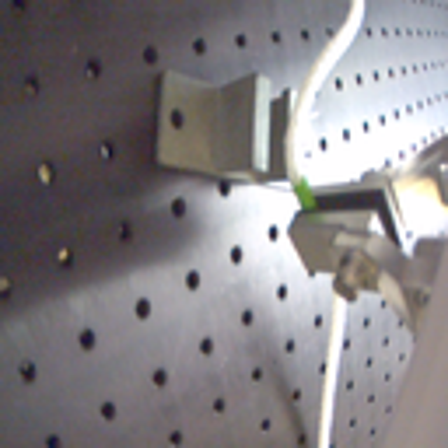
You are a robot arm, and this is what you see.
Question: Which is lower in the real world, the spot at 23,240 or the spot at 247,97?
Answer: The spot at 23,240.

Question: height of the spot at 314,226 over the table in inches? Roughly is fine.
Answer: 2 inches.

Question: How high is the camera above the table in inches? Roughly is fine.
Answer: 5 inches.

